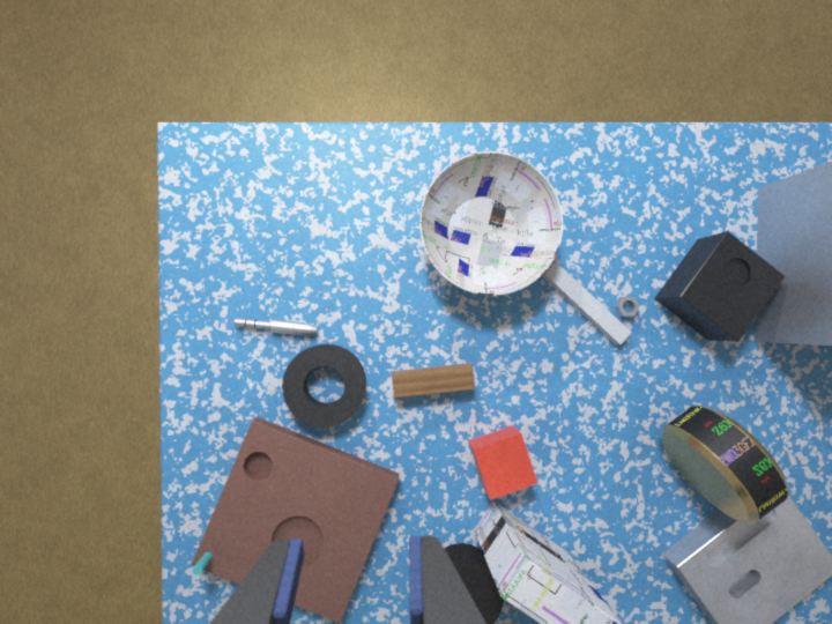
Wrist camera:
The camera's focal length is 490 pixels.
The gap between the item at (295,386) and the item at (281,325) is 0.3 in.
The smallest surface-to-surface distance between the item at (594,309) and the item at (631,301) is 0.2 in.
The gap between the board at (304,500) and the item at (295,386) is 0.5 in.
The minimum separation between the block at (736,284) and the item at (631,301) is 0.7 in.
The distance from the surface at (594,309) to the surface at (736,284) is 4.2 in.
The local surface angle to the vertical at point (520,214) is 40°.
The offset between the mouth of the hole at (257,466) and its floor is 0.4 in.
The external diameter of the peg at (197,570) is 0.3 in.
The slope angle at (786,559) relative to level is 0°.
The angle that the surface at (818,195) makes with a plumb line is 0°.
